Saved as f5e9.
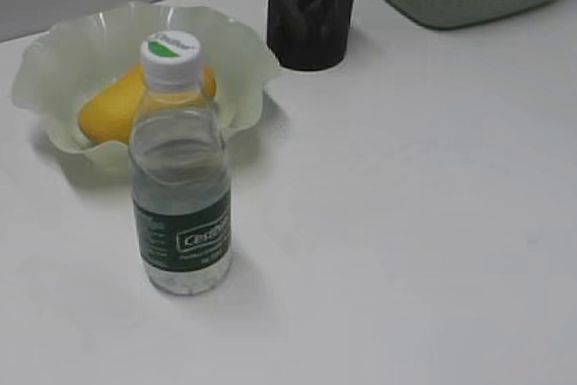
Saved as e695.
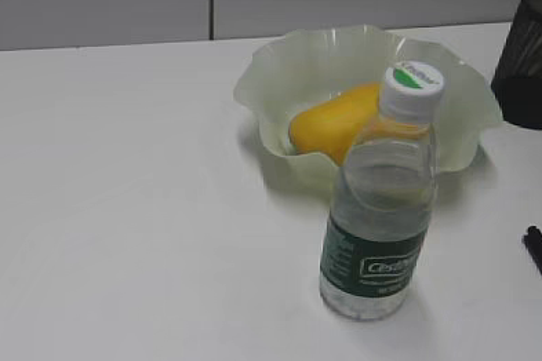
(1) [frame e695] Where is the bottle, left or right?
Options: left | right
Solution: right
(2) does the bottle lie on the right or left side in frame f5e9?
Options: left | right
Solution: left
